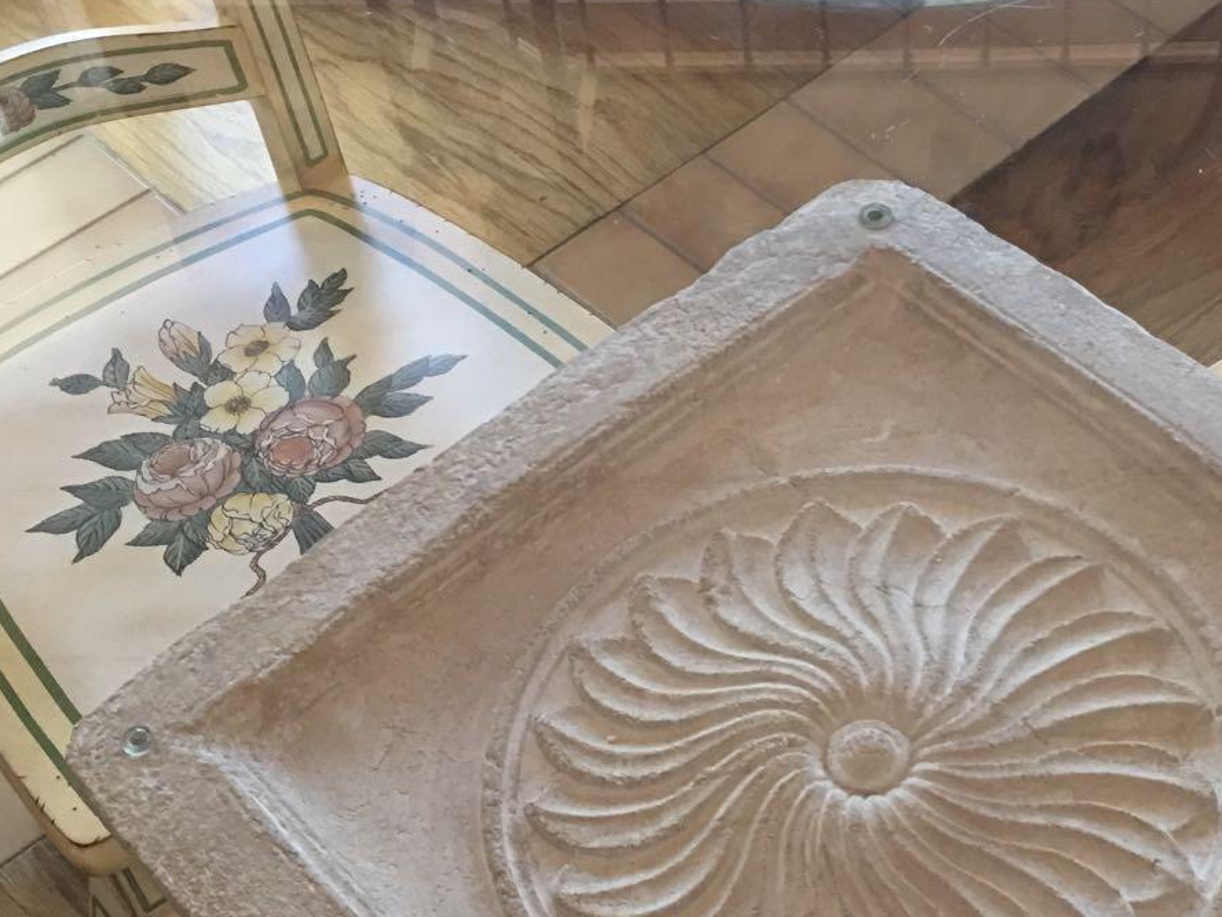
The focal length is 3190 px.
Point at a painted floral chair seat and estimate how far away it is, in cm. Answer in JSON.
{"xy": [178, 496], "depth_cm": 172.6}
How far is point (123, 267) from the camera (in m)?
1.811
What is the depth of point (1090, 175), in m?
2.146
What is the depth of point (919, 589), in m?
1.478
